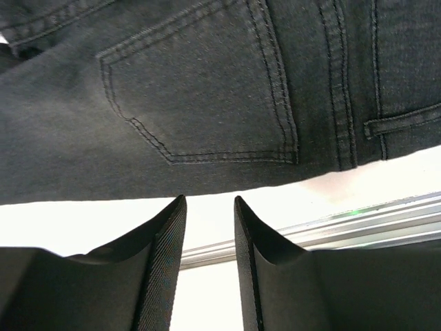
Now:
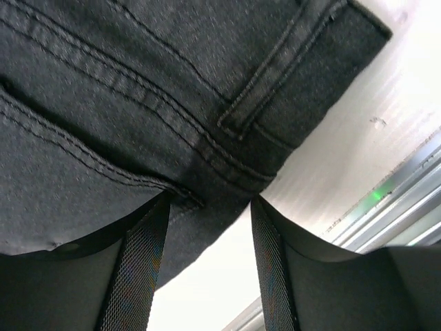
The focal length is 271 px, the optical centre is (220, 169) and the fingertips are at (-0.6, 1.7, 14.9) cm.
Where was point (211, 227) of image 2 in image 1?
[287, 178]
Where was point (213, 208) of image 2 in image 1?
[307, 168]
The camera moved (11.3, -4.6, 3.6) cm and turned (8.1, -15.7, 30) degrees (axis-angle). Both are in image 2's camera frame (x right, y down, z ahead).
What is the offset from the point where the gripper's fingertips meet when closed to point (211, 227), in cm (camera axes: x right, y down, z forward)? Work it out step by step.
Match in image 1: (287, 178)
Lens distortion: small
Without the rotation = (287, 178) rotated by (-8.1, 15.7, -30) degrees = (376, 159)
Parallax in x = 376 - 211 = 165 px
Pixels from centre = 376 - 220 = 156 px
Depth = (focal length * move right - pixels from centre * move ahead) / parallax = (271 * 11.3 - 156 * 3.6) / 165 = (3062.3 - 561.6) / 165 = 2500.7 / 165 = 15.2 cm
Right of the camera = (x - centre x) * depth / focal length = (211 - 220) * 15.2 / 271 = -0.5 cm
Down from the camera = (y - centre y) * depth / focal length = (227 - 169) * 15.2 / 271 = 3.3 cm
Offset = (right, down, depth) - fingertips = (-0.5, 3.3, 15.2) - (-0.6, 1.7, 14.9) = (0.1, 1.6, 0.3) cm
Is that point where the fingertips would close? maybe
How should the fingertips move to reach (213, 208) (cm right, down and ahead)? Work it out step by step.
Match in image 1: (307, 168)
Lens distortion: small
Without the rotation = (307, 168) rotated by (-8.1, 15.7, -30) degrees = (391, 137)
Parallax in x = 391 - 213 = 178 px
Pixels from centre = 391 - 220 = 171 px
Depth = (focal length * move right - pixels from centre * move ahead) / parallax = (271 * 11.3 - 171 * 3.6) / 178 = (3062.3 - 615.6) / 178 = 2446.7 / 178 = 13.7 cm
Right of the camera = (x - centre x) * depth / focal length = (213 - 220) * 13.7 / 271 = -0.4 cm
Down from the camera = (y - centre y) * depth / focal length = (208 - 169) * 13.7 / 271 = 2.0 cm
Offset = (right, down, depth) - fingertips = (-0.4, 2.0, 13.7) - (-0.6, 1.7, 14.9) = (0.2, 0.3, -1.2) cm
Is that point where the fingertips would close? yes
